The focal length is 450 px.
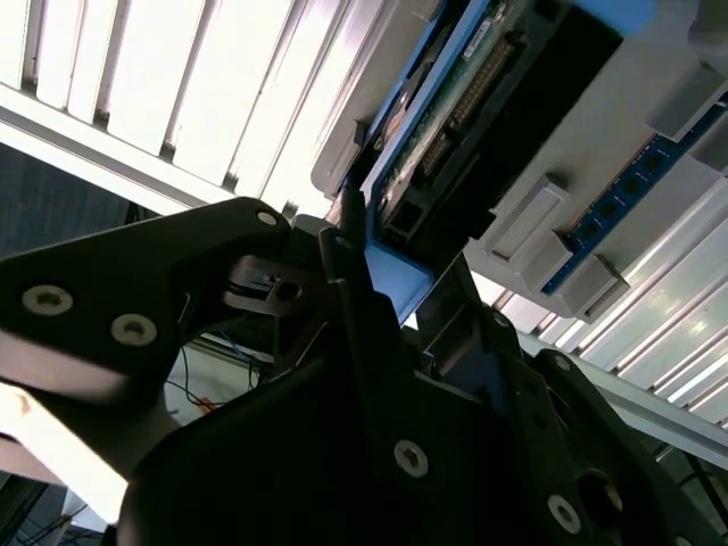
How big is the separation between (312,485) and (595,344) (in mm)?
329

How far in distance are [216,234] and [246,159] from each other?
19.0 cm

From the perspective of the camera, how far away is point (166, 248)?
8.3 centimetres

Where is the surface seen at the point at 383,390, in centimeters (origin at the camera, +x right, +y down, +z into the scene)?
(0.3, 1.9, 7.2)

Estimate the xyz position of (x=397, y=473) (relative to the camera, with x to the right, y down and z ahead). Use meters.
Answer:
(0.005, 0.027, 0.060)

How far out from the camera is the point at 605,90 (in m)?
0.235

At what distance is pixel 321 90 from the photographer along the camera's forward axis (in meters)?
0.246

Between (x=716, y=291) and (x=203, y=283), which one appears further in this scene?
(x=716, y=291)

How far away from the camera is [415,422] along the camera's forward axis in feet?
0.227

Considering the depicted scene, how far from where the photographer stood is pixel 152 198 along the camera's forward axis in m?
0.284

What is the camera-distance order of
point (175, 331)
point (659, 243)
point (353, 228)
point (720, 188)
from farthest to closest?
point (659, 243)
point (720, 188)
point (353, 228)
point (175, 331)

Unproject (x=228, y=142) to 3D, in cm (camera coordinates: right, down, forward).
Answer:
(-7.9, -7.5, 26.3)

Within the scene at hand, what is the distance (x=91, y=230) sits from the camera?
4.065 ft

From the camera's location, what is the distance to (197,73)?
0.243m

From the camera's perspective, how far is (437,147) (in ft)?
0.357

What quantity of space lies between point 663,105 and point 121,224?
1.282 m

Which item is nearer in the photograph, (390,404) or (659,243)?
(390,404)

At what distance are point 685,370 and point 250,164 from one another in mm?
354

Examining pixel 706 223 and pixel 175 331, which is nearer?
pixel 175 331

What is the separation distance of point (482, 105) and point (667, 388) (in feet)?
1.175

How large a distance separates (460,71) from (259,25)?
0.531ft

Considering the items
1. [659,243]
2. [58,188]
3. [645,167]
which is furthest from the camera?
[58,188]

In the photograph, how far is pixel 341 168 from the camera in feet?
0.834
